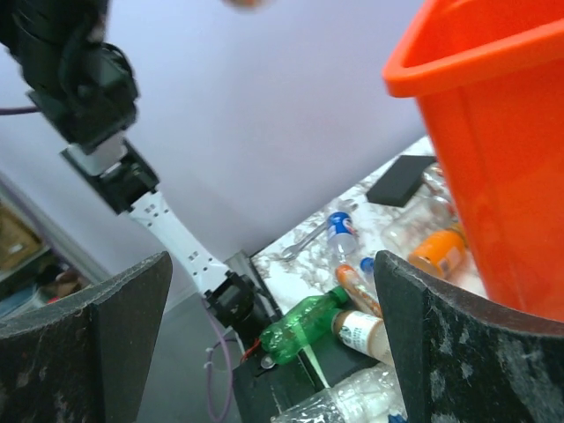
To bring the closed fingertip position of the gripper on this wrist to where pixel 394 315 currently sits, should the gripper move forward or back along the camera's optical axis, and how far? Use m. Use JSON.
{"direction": "back", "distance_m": 0.027}

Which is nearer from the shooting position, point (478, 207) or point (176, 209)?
point (478, 207)

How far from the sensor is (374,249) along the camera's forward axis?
697mm

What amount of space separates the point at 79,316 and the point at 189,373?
66.8 centimetres

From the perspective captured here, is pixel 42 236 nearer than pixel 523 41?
No

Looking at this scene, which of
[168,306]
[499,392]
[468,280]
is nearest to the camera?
[499,392]

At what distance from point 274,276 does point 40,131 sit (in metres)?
0.56

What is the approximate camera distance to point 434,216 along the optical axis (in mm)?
683

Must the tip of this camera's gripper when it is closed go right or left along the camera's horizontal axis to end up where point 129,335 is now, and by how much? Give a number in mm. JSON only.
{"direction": "left", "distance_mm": 44}

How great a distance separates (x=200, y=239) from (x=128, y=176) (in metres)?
0.38

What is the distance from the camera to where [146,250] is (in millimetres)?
829

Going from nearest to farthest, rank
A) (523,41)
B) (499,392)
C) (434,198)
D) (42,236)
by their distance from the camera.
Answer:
(499,392), (523,41), (434,198), (42,236)

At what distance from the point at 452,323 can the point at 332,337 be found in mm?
503

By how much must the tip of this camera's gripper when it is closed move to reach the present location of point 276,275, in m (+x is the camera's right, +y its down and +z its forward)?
(-0.013, 0.120, 0.636)

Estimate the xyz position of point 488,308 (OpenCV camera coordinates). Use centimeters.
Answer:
(4.9, 2.3, 8.2)

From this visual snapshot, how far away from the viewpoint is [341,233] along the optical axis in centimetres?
69.6

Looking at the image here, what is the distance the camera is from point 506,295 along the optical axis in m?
0.42

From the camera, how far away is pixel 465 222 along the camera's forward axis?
0.37 meters

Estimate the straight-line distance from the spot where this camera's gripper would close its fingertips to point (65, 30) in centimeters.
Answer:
23.5

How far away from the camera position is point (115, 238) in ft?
2.60

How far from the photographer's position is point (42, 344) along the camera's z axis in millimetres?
71

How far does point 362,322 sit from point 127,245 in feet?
1.92

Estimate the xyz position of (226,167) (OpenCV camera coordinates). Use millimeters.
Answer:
(-142, -112, 837)

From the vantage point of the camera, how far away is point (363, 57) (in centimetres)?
85.7

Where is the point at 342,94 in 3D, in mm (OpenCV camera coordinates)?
(146, -302, 872)

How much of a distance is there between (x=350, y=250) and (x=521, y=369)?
2.052ft
